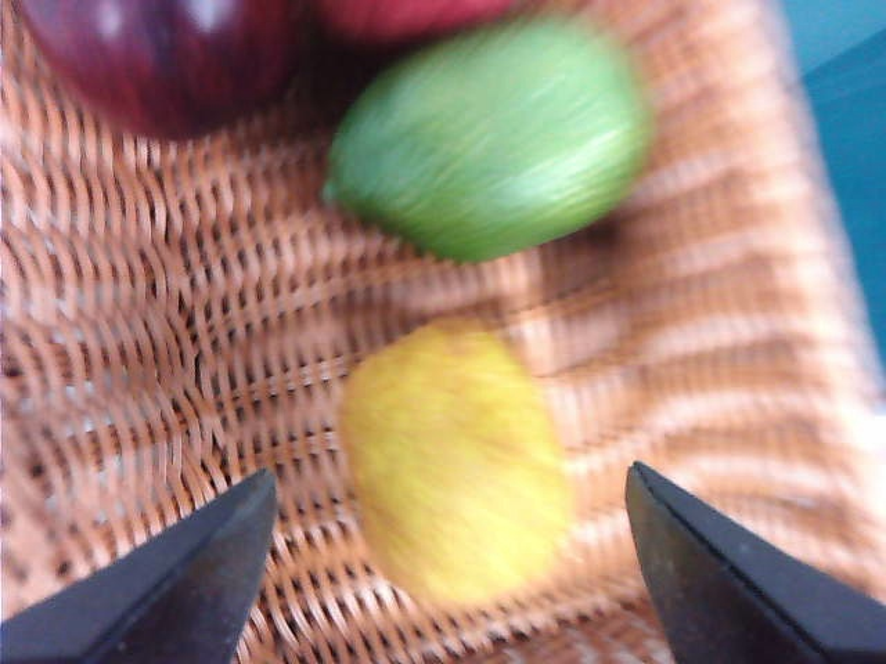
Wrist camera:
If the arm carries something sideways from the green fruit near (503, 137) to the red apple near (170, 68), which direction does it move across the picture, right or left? Left.
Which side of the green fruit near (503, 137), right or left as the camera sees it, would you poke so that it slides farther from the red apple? Left.
